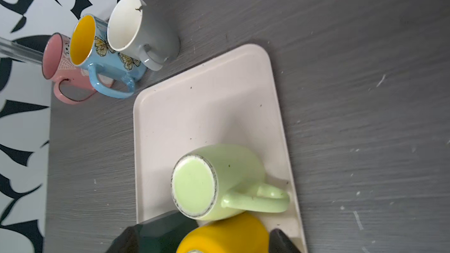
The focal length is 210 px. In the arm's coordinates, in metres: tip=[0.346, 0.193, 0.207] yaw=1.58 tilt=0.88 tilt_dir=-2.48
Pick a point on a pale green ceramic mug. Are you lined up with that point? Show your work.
Pale green ceramic mug: at (219, 185)
Spot straight below the gripper: (304, 191)
Gap right in the image: about -0.050 m
Gap up in the image: about 0.011 m
Image right, in the arm's axes = (cos(yaw), sin(yaw)) = (cos(1.58), sin(1.58)) = (-0.009, 1.000)
Image up, in the arm's axes = (-sin(yaw), cos(yaw)) = (-1.000, -0.009)
Move = gap right * image right + gap up * image up = -0.050 * (-0.009, 1.000) + 0.011 * (-1.000, -0.009) = (-0.011, -0.050) m
Target = tip + move = (0.346, 0.193) + (-0.011, -0.050) = (0.335, 0.143) m
Length of the move = sqrt((-0.011)^2 + (-0.050)^2) = 0.051 m
Lined up (within 0.02 m)? 0.051 >= 0.02, so no
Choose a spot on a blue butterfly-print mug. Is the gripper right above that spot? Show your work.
Blue butterfly-print mug: at (94, 56)
Spot straight below the gripper: (304, 191)
Gap right in the image: about -0.271 m
Gap up in the image: about 0.185 m
Image right, in the arm's axes = (cos(yaw), sin(yaw)) = (cos(1.58), sin(1.58)) = (-0.009, 1.000)
Image up, in the arm's axes = (-sin(yaw), cos(yaw)) = (-1.000, -0.009)
Move = gap right * image right + gap up * image up = -0.271 * (-0.009, 1.000) + 0.185 * (-1.000, -0.009) = (-0.183, -0.273) m
Target = tip + move = (0.346, 0.193) + (-0.183, -0.273) = (0.163, -0.080) m
Length of the move = sqrt((-0.183)^2 + (-0.273)^2) = 0.329 m
Lined up (within 0.02 m)? 0.329 >= 0.02, so no
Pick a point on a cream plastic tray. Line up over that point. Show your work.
Cream plastic tray: at (217, 103)
Spot straight below the gripper: (304, 191)
Gap right in the image: about -0.114 m
Gap up in the image: about 0.112 m
Image right, in the arm's axes = (cos(yaw), sin(yaw)) = (cos(1.58), sin(1.58)) = (-0.009, 1.000)
Image up, in the arm's axes = (-sin(yaw), cos(yaw)) = (-1.000, -0.009)
Move = gap right * image right + gap up * image up = -0.114 * (-0.009, 1.000) + 0.112 * (-1.000, -0.009) = (-0.111, -0.115) m
Target = tip + move = (0.346, 0.193) + (-0.111, -0.115) = (0.235, 0.078) m
Length of the move = sqrt((-0.111)^2 + (-0.115)^2) = 0.160 m
Already lined up (within 0.02 m)? 0.160 >= 0.02, so no
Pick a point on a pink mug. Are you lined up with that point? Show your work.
Pink mug: at (60, 70)
Spot straight below the gripper: (304, 191)
Gap right in the image: about -0.373 m
Gap up in the image: about 0.182 m
Image right, in the arm's axes = (cos(yaw), sin(yaw)) = (cos(1.58), sin(1.58)) = (-0.009, 1.000)
Image up, in the arm's axes = (-sin(yaw), cos(yaw)) = (-1.000, -0.009)
Move = gap right * image right + gap up * image up = -0.373 * (-0.009, 1.000) + 0.182 * (-1.000, -0.009) = (-0.179, -0.375) m
Target = tip + move = (0.346, 0.193) + (-0.179, -0.375) = (0.167, -0.182) m
Length of the move = sqrt((-0.179)^2 + (-0.375)^2) = 0.416 m
Lined up (within 0.02 m)? 0.416 >= 0.02, so no
